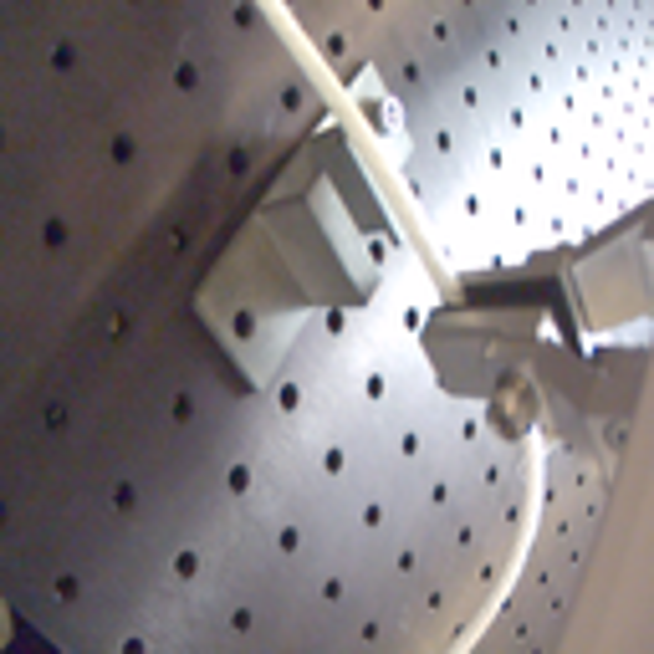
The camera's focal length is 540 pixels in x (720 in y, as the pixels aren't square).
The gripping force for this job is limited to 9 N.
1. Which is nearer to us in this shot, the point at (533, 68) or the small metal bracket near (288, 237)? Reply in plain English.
The small metal bracket near (288, 237) is nearer the lens.
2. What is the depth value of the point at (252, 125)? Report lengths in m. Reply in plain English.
It's roughly 0.153 metres from the lens.
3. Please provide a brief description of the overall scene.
The photo shows a metallic surface covered in a regular grid of holes, with an angular grey metal piece resting on it near the centre. Pale cables run across the view, and further metal hardware is visible on the right. The image is somewhat blurry, with a bright glare towards the upper right.
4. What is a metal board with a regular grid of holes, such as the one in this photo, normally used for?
Mounting parts and equipment
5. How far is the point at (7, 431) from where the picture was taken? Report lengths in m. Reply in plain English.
About 0.115 metres from the camera.
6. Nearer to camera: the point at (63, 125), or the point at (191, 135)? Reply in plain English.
That's the point at (63, 125).
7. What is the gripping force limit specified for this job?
9 N
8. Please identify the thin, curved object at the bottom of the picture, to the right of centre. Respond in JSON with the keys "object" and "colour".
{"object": "cable", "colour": "white"}
